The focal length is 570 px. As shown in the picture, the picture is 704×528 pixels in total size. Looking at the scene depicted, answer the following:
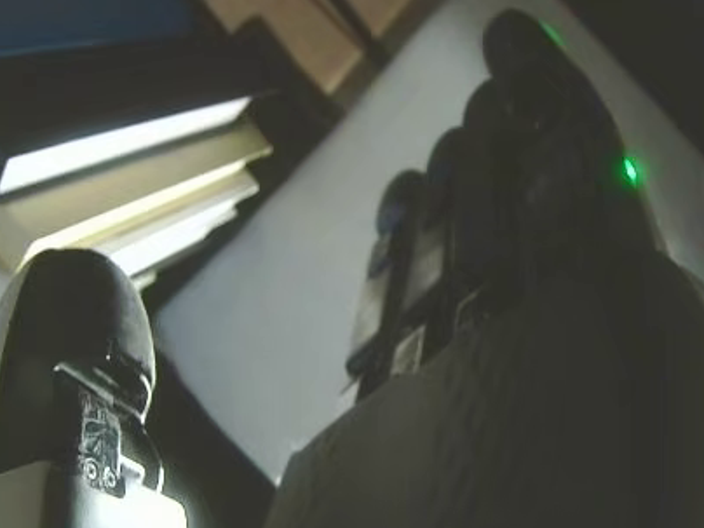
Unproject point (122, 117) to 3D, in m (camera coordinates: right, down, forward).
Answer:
(-0.099, -0.064, 0.262)

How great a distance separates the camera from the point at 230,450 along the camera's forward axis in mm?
670

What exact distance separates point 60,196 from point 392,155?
0.225 metres

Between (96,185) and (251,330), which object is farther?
(251,330)

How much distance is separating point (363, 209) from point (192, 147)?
0.526 ft

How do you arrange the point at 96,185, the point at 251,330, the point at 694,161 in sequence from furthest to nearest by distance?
the point at 251,330 → the point at 694,161 → the point at 96,185

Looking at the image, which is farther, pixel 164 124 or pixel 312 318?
pixel 312 318

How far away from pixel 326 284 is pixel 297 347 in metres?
0.082

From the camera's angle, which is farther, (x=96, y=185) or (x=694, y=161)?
(x=694, y=161)

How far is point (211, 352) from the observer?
623 mm

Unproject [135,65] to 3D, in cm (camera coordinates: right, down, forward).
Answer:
(-10.1, -9.3, 28.1)

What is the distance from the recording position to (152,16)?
30.5 centimetres

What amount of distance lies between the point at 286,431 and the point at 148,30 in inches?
16.65

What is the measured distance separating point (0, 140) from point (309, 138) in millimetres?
260

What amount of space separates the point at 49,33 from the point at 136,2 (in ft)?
0.190

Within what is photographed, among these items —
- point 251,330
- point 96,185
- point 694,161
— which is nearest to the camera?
point 96,185

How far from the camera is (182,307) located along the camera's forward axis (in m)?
0.625

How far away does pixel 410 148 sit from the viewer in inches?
16.02

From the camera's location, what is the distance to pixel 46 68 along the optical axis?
250 millimetres

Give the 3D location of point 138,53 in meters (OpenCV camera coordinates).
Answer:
(-0.101, -0.101, 0.286)

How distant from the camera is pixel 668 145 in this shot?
0.401 m

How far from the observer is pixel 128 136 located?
273mm

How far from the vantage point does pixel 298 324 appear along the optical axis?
537 millimetres
